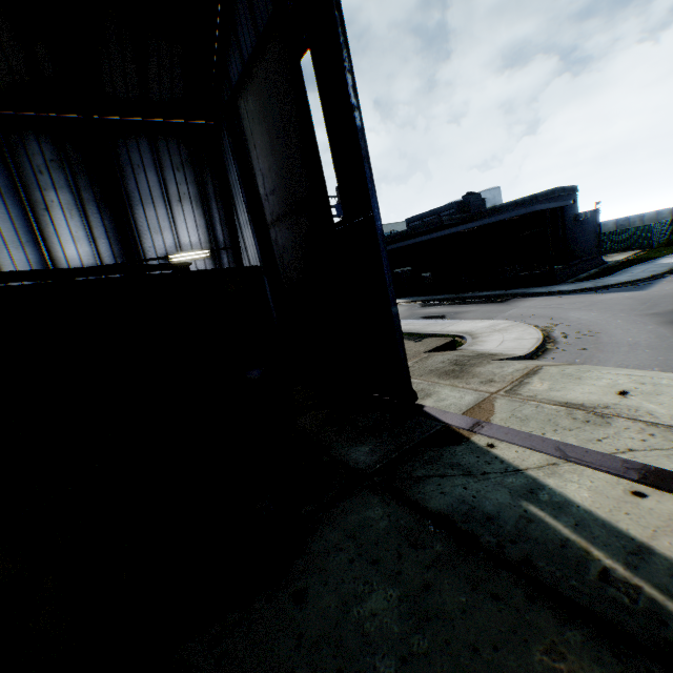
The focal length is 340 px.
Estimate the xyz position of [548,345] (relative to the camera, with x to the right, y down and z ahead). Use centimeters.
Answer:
(842, 36, 1337)

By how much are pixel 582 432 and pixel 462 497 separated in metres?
2.90

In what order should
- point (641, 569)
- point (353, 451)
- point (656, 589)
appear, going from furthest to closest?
point (353, 451) → point (641, 569) → point (656, 589)

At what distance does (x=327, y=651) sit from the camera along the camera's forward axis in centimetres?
363

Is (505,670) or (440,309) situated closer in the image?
(505,670)

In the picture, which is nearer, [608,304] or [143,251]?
[143,251]

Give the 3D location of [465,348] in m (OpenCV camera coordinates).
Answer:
(5.63, 0.53, 14.70)

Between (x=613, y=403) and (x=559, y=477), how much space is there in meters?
2.99

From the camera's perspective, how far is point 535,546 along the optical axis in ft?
14.1

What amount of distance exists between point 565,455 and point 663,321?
11945 millimetres

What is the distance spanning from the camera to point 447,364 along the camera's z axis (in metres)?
11.7

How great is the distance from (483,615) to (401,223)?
183ft

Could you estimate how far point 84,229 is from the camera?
12.4 meters

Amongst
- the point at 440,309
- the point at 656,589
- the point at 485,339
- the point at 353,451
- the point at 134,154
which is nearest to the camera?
the point at 656,589

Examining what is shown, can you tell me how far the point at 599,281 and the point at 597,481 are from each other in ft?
76.1

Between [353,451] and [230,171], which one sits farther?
[230,171]

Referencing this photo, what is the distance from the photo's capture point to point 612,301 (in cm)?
1780

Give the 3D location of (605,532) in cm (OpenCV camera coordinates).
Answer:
(341, 249, 427)

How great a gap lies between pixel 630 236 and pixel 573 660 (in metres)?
44.3

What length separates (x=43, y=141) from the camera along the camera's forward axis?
11180mm

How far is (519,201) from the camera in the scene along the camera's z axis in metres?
28.9

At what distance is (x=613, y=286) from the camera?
21.1 metres

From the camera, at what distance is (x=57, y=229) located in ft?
39.1
